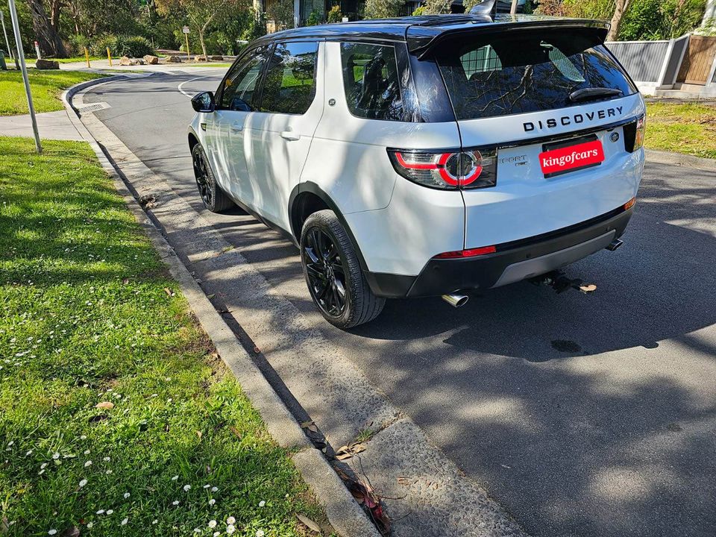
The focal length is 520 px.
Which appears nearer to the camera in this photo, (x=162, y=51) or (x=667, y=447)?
(x=667, y=447)

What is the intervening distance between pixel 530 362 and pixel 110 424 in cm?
241

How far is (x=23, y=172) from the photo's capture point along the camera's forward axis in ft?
22.5

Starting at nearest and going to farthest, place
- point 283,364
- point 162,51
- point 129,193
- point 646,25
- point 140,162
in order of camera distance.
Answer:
point 283,364 → point 129,193 → point 140,162 → point 646,25 → point 162,51

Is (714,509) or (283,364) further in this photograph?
(283,364)

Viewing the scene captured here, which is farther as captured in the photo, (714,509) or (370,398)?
(370,398)

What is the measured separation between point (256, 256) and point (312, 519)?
10.4 feet

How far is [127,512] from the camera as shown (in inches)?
85.2

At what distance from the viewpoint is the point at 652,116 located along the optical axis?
11805mm

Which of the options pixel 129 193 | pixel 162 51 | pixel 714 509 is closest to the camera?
pixel 714 509

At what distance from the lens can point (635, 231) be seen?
17.1 ft

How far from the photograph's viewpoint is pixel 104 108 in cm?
1508

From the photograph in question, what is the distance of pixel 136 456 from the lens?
8.04ft

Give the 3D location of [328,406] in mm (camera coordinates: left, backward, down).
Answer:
(167, -2936, 780)

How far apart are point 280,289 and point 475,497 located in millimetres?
2483

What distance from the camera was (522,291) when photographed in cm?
404

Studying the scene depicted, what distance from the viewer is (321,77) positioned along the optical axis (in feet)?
11.2

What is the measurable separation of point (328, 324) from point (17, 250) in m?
2.95

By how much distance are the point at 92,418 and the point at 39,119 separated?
11.5m

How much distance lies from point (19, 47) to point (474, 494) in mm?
8317

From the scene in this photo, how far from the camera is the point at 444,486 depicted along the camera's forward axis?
2.37 metres

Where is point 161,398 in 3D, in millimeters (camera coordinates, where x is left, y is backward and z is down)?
(1087, -2863, 720)

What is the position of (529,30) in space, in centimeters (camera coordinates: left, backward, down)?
(-95, -288, -132)
